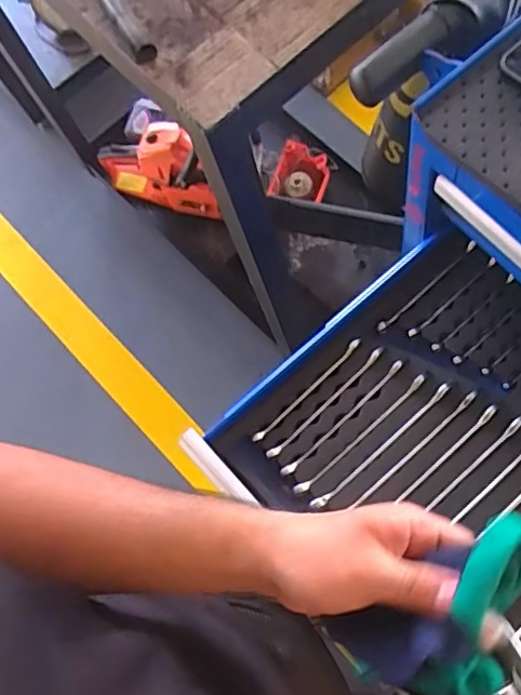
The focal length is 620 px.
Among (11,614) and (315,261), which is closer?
(11,614)

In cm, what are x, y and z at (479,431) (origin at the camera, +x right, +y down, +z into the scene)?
(22.0, 8.6, 58.4)

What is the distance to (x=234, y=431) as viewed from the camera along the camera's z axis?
0.635 meters

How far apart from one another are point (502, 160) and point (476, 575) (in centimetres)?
35.0

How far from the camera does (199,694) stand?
331 mm

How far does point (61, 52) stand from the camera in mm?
1972

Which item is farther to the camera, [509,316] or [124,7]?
[124,7]

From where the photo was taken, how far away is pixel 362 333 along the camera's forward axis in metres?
0.659

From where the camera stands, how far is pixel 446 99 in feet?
1.785

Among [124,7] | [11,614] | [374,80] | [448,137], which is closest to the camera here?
[11,614]

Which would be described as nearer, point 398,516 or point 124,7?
point 398,516

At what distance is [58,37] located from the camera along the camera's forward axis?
194.8 centimetres

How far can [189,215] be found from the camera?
1.656 metres

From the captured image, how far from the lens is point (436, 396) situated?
606mm

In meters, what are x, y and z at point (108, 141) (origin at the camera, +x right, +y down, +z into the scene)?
(-0.346, -0.482, 1.683)

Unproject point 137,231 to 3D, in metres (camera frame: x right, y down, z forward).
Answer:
(-0.303, -0.286, 1.782)

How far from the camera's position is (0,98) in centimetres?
186.7

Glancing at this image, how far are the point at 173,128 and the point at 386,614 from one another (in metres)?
1.377

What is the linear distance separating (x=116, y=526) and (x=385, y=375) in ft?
1.117

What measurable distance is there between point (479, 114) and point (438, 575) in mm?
399

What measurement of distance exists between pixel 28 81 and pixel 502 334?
1.445m

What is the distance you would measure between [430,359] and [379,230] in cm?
90.8

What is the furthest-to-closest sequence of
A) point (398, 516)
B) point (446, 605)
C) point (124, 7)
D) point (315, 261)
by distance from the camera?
point (315, 261) → point (124, 7) → point (398, 516) → point (446, 605)
